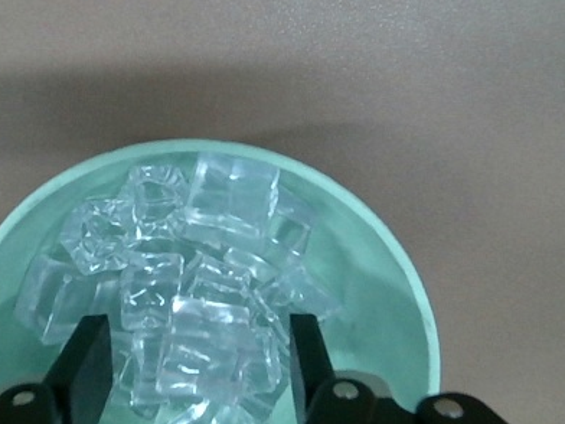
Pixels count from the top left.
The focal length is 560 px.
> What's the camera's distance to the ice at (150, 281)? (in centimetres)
18.7cm
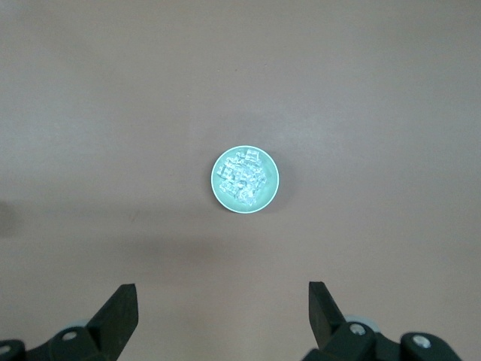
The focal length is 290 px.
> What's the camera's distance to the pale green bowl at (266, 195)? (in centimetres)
59.9cm
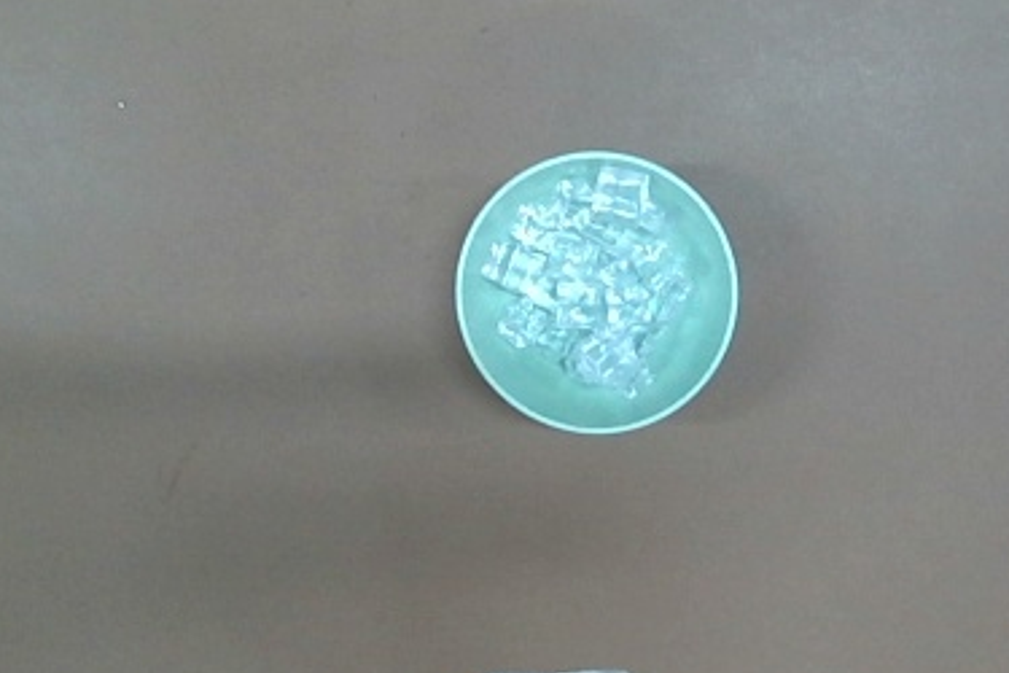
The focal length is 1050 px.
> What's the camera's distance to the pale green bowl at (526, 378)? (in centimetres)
52.9cm
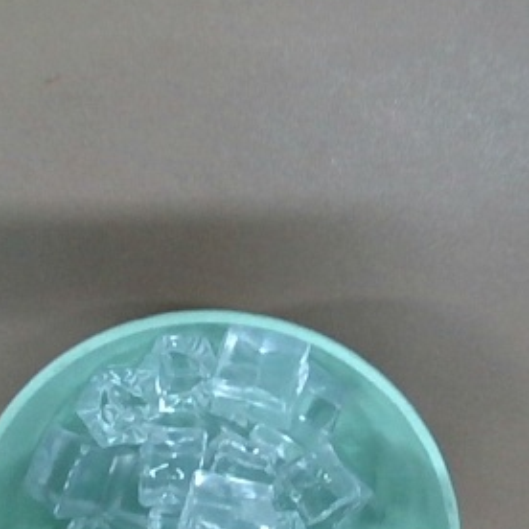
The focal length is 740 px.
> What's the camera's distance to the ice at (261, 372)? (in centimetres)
21.6cm
